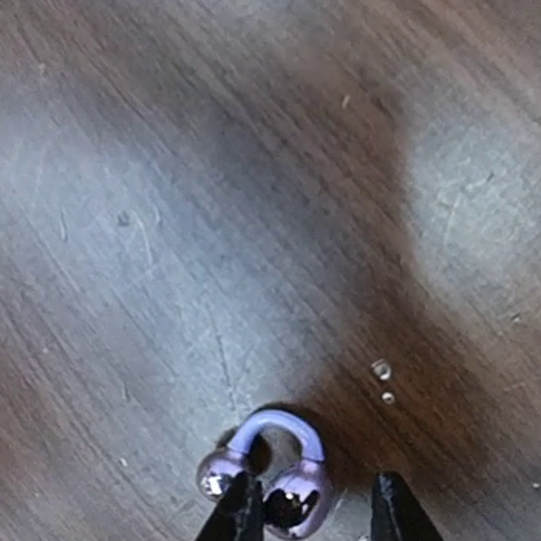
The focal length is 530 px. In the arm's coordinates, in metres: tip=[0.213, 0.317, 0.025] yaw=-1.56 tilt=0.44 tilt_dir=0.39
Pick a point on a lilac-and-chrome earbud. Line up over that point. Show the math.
Lilac-and-chrome earbud: at (299, 492)
Spot straight below the gripper: (320, 489)
Error right in the image ≈ -0.004 m
Error up in the image ≈ -0.001 m
Image right, in the arm's axes = (cos(yaw), sin(yaw)) = (cos(-1.56), sin(-1.56)) = (0.011, -1.000)
Image up, in the arm's axes = (-sin(yaw), cos(yaw)) = (1.000, 0.011)
Move = error right · image right + error up · image up = -0.004 · (0.011, -1.000) + (-0.001) · (1.000, 0.011) = (-0.001, 0.004) m
New position = tip + move = (0.213, 0.317) + (-0.001, 0.004) = (0.212, 0.321) m
Length of the move = √((-0.001)² + 0.004²) = 0.004 m
Lined up to begin with (within 0.02 m)? 0.004 < 0.02, so yes
